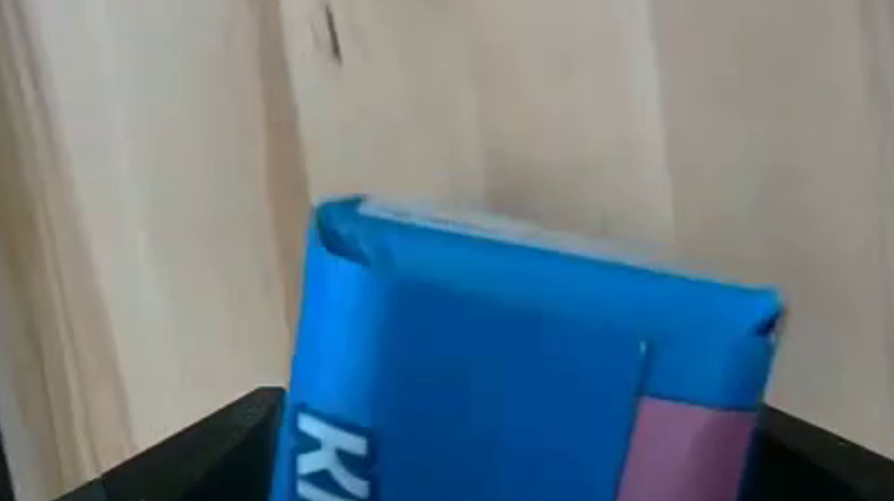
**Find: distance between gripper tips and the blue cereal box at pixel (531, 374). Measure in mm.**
52 millimeters

